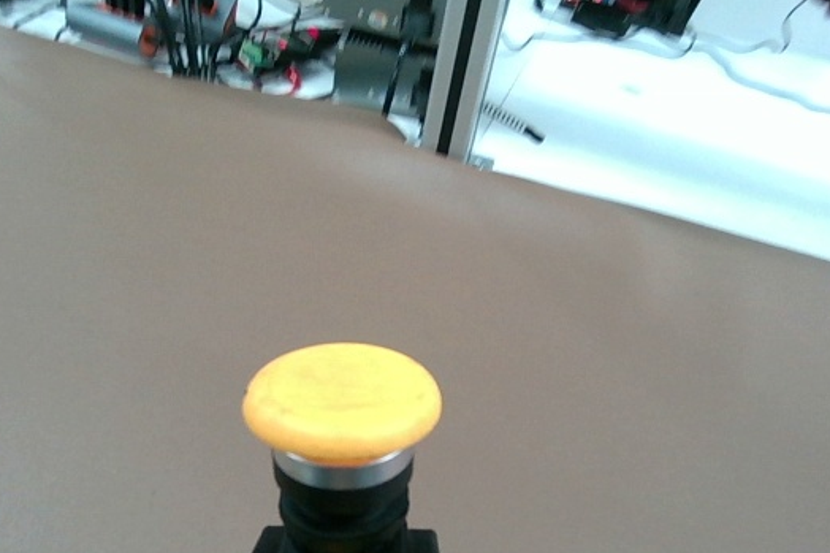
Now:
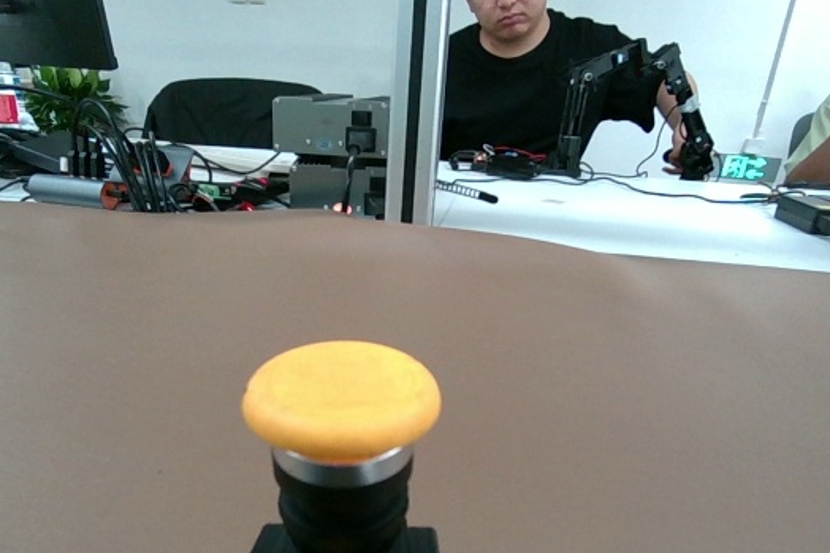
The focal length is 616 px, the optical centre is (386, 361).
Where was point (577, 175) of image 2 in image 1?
[676, 38]
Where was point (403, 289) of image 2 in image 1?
[417, 250]
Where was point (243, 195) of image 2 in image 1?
[287, 58]
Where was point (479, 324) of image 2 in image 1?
[475, 318]
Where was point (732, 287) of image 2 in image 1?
[756, 288]
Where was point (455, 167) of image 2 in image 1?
[539, 6]
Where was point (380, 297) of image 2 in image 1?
[392, 260]
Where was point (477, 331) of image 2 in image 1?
[470, 330]
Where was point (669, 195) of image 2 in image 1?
[768, 91]
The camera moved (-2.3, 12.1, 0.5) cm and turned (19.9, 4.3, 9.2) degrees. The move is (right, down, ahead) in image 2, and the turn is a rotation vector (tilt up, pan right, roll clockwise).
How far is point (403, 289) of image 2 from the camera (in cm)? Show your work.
Same point in image 1: (417, 250)
Lens distortion: small
With the camera's turn undone = (417, 250) rotated by (-19.9, -4.3, -9.2) degrees = (370, 466)
Disparity in y = 466 - 289 = 177 px
Pixels from centre = 466 - 361 = 105 px
Depth = (focal length · move down - pixels from centre · move ahead) / disparity = (616 · 12.1 - 105 · 0.5) / 177 = (7453.6 - 52.5) / 177 = 7401.1 / 177 = 41.8 cm
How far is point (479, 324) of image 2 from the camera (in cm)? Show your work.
Same point in image 1: (475, 318)
Lens distortion: small
With the camera's turn undone = (475, 318) rotated by (-19.9, -4.3, -9.2) degrees = (440, 525)
Disparity in y = 525 - 324 = 201 px
Pixels from centre = 525 - 361 = 164 px
Depth = (focal length · move down - pixels from centre · move ahead) / disparity = (616 · 12.1 - 164 · 0.5) / 201 = (7453.6 - 82) / 201 = 7371.6 / 201 = 36.7 cm
